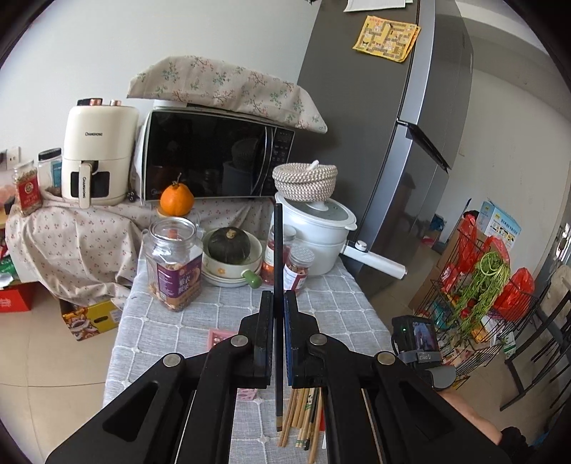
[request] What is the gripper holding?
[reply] It seems to be holding a long, thin black stick upright.
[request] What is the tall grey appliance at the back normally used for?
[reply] It looks like a refrigerator, which keeps food and drinks cold.
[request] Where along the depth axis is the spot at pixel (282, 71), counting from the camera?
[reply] Approx. 79.2 centimetres.
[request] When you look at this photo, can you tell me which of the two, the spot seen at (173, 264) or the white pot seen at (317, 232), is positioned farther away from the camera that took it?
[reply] The white pot.
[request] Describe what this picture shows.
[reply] A black robot gripper is in front of a cloth-covered table with sticks, jars, a pumpkin, a pot and a microwave, with a tall grey fridge and a wire rack of produce to the right.
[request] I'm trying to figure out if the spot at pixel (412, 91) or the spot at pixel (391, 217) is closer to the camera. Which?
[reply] The spot at pixel (412, 91).
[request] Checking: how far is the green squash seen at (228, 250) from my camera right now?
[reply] Approx. 46.3 centimetres.
